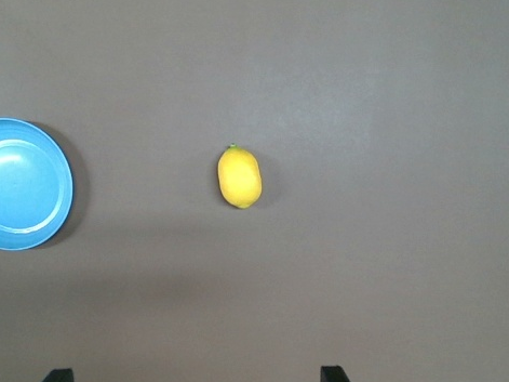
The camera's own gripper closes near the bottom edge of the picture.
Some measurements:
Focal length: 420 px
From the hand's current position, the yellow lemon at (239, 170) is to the right.
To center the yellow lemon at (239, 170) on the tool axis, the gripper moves 1.3 in to the right and 3.1 in up.
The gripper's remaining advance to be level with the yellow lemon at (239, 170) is 16.4 in.
